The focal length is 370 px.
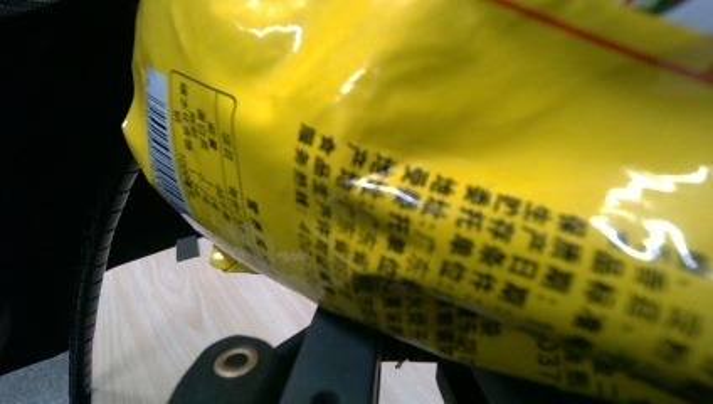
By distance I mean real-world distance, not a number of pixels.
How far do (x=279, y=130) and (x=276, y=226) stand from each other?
18mm

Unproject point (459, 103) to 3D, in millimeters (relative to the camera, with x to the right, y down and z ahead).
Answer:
(15, -14, 53)

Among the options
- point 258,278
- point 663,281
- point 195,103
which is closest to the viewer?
point 663,281

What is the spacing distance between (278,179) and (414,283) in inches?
1.10

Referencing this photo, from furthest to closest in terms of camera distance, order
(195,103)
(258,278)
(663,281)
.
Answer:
(258,278) → (195,103) → (663,281)

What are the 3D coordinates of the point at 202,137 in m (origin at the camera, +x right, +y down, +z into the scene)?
(-0.028, -0.012, 0.068)

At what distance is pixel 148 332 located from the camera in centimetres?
27.3

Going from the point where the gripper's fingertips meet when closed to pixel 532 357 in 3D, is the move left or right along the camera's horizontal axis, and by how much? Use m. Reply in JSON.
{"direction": "right", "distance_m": 0.018}

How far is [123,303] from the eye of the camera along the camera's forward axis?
30.6cm

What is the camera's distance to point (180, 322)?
0.280 meters

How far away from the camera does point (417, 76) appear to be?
0.053 meters

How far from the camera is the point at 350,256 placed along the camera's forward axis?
2.38 inches

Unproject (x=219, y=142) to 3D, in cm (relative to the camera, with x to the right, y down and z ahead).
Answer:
(-2.4, -1.1, 6.5)

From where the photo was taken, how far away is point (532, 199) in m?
0.050

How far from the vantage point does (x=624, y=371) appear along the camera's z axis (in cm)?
4.9

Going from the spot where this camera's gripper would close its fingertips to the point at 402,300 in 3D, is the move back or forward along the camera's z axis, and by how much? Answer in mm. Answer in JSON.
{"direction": "back", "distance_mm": 52}

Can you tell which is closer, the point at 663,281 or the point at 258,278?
the point at 663,281

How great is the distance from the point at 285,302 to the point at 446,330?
250 mm

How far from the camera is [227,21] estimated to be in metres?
0.061

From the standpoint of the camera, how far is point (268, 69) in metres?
0.061

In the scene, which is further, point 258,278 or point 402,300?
point 258,278

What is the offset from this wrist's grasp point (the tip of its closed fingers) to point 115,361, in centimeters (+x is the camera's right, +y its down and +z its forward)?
(-17.5, 10.3, 13.7)

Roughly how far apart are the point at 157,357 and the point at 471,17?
284mm

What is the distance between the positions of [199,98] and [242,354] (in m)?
0.046

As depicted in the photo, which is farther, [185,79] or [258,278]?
[258,278]

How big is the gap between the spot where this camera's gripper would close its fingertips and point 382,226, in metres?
0.056
